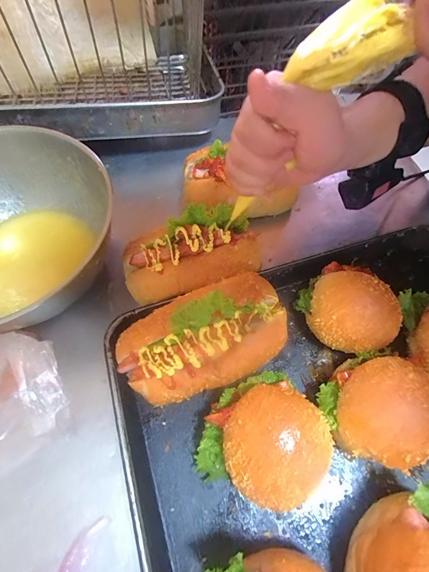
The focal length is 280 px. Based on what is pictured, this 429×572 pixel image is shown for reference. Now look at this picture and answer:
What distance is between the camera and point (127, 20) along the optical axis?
418mm

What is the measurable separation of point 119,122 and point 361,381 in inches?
15.62

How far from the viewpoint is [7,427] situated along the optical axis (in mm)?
232

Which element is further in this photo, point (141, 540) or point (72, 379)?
point (72, 379)

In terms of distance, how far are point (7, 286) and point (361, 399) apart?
0.37 m

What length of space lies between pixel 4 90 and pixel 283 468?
0.60 metres

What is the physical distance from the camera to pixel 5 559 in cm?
21.8

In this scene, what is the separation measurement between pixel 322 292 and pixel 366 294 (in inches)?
1.50

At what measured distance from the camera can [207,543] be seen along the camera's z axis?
0.739 ft

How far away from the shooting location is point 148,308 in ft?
0.90

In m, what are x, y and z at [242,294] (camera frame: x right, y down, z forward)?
(0.025, 0.008, 0.241)

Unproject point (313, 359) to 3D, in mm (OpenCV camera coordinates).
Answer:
(104, 77, 291)

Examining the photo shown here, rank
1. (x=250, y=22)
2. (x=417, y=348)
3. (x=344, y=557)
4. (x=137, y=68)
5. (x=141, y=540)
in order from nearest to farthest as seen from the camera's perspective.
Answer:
1. (x=141, y=540)
2. (x=344, y=557)
3. (x=417, y=348)
4. (x=137, y=68)
5. (x=250, y=22)

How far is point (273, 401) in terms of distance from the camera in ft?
0.72

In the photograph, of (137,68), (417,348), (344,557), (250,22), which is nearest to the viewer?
(344,557)

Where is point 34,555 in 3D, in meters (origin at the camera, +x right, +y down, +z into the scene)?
(-0.142, 0.213, 0.218)

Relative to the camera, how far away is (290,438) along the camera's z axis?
20.5cm

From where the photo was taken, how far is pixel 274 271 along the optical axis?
0.975 ft

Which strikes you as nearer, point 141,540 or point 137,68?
point 141,540

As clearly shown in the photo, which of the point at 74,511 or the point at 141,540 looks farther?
the point at 74,511

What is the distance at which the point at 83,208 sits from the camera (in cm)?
34.5

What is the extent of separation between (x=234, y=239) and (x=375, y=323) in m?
0.15

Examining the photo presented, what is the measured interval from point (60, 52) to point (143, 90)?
123 millimetres
